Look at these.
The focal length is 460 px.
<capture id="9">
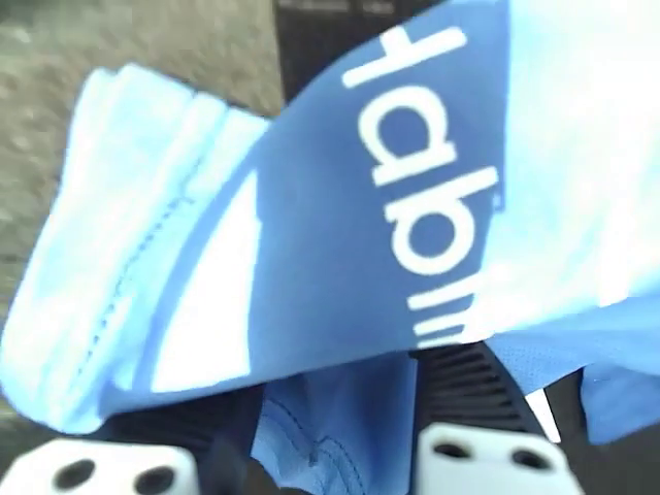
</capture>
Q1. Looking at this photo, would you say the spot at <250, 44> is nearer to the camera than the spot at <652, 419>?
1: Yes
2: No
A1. 1

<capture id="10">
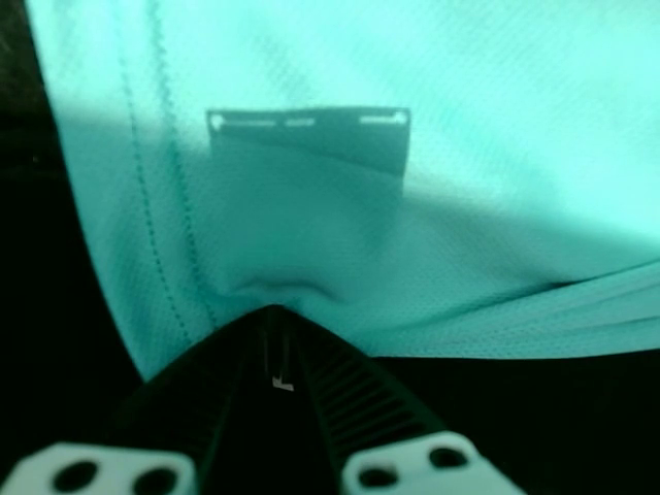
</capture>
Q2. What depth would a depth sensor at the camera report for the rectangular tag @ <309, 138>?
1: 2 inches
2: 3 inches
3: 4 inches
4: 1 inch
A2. 3

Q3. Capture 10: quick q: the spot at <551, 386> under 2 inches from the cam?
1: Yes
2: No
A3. 2

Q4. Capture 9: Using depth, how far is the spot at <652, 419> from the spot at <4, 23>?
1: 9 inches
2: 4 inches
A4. 1

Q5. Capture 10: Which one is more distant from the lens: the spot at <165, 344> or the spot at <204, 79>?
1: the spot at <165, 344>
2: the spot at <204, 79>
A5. 1

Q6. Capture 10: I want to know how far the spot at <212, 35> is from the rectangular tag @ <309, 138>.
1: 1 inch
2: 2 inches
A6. 1

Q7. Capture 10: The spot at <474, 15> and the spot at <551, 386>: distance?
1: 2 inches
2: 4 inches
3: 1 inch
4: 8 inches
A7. 2

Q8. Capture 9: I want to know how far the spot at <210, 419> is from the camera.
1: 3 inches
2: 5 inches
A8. 1

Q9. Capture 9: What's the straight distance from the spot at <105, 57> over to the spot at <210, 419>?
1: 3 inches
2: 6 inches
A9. 1

